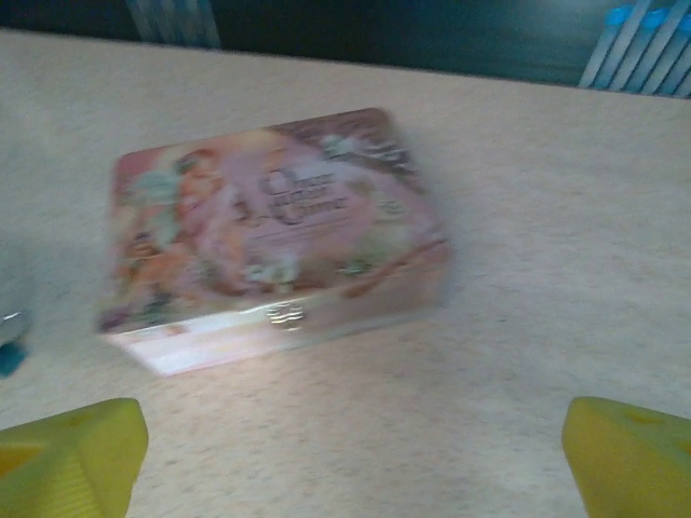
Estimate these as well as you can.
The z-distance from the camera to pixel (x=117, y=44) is 62 centimeters.
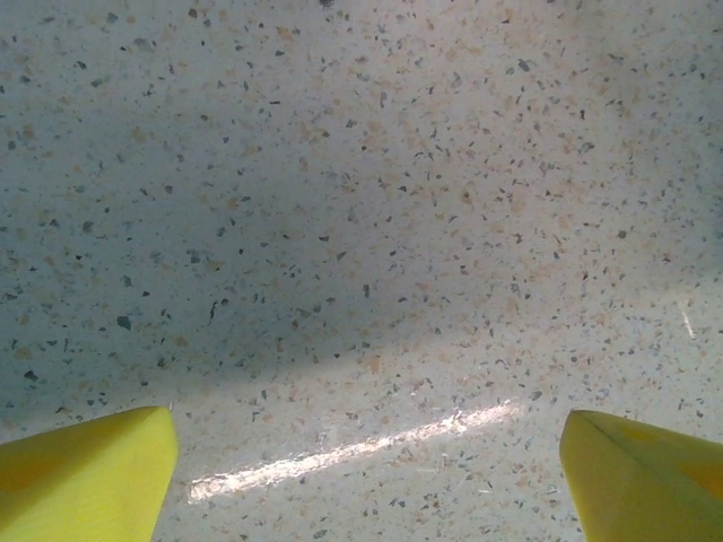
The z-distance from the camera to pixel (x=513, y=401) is 16 centimeters.
